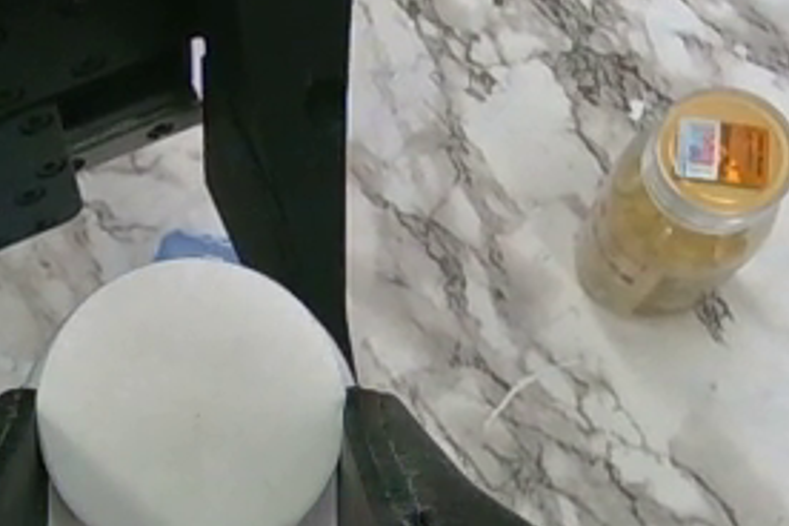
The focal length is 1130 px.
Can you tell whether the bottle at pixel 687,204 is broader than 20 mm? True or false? true
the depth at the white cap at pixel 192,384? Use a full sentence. In camera coordinates, the white cap at pixel 192,384 has a depth of 140 mm.
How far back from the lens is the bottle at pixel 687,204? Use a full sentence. Along the camera's viewing axis, the bottle at pixel 687,204 is 311 mm out.
